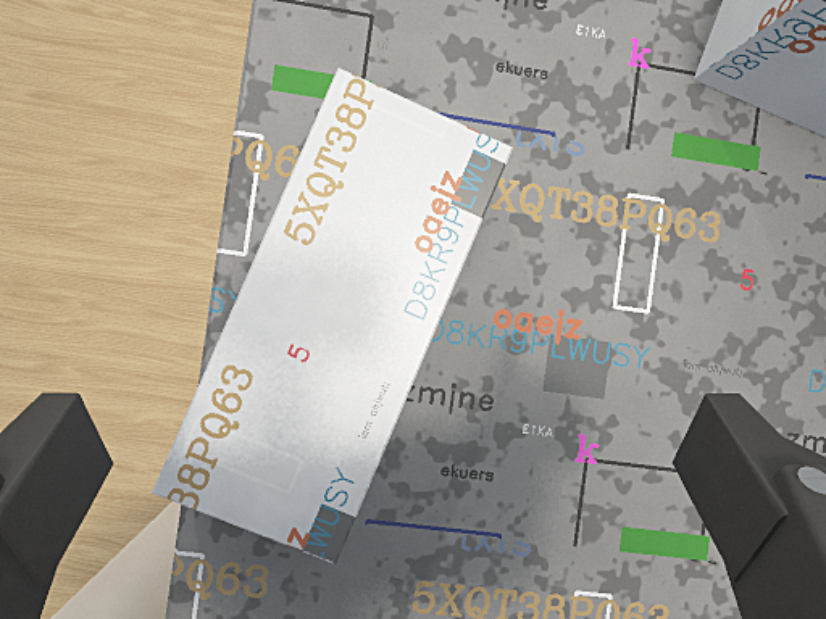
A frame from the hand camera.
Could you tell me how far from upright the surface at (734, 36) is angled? 0 deg
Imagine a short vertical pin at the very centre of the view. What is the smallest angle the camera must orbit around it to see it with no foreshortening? 86 deg
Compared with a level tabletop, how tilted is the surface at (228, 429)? 0 deg
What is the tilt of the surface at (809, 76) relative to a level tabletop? 90 deg
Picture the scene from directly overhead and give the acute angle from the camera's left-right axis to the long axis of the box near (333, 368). 67 deg
